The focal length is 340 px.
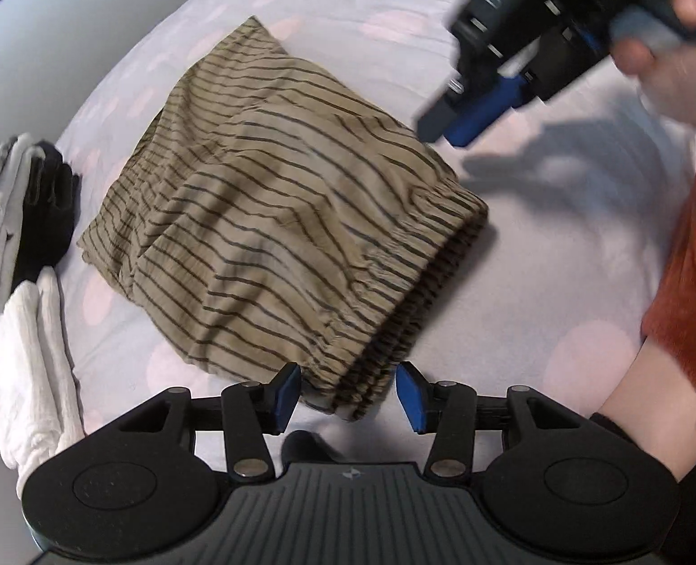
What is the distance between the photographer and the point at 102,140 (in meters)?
0.46

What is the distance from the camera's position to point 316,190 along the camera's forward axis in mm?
189

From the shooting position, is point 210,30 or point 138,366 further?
point 210,30

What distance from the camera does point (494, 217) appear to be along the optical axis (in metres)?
0.18

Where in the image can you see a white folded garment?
(34, 363)

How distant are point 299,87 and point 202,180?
10.5 cm

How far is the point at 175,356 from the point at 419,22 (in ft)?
1.23

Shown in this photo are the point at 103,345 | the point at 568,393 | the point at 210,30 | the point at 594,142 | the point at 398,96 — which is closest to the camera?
the point at 568,393

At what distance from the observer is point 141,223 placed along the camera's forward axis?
0.25 m

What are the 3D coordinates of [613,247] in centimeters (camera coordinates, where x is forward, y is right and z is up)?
(14.4, 14.8, 2.1)

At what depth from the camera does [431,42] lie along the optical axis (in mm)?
236

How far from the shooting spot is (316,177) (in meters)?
0.19

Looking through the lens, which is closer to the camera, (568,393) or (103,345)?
(568,393)

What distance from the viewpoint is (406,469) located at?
0.194ft

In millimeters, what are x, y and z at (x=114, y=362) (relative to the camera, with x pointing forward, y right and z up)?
(261, -226, -76)

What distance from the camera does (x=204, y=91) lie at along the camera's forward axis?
0.32 meters

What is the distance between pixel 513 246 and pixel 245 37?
0.37 m

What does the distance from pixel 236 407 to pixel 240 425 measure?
0.035 feet
